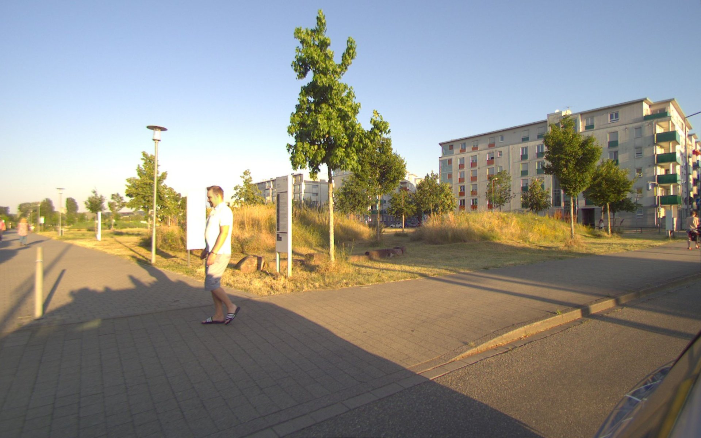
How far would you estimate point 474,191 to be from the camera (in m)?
73.3

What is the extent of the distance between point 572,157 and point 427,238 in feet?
25.1

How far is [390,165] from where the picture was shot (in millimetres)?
19835

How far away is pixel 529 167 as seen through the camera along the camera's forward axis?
64714 mm

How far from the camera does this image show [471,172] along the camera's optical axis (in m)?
75.1

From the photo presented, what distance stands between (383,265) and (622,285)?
17.1 ft

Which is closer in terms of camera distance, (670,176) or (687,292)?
(687,292)

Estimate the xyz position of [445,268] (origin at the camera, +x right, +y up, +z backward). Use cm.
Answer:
(248, -130, -904)

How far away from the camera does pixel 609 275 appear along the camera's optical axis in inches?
336

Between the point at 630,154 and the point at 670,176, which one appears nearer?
the point at 670,176

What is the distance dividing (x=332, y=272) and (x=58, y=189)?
108ft

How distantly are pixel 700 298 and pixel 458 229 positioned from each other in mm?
11084

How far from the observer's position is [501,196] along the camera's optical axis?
6099 centimetres

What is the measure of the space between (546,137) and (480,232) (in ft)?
16.2

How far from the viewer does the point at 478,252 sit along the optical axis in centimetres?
1374

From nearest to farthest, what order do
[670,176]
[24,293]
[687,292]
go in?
[24,293] < [687,292] < [670,176]

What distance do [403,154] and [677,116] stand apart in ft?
173

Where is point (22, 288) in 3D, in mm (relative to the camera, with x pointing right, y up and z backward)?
(-5827, -1284, -6541)

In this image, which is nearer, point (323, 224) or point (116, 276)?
point (116, 276)

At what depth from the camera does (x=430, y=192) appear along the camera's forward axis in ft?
132

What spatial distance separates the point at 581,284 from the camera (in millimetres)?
7257

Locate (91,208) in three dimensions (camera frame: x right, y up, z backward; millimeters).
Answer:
(-33159, 721, -47338)

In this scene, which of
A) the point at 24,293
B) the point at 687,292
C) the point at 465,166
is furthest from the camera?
the point at 465,166
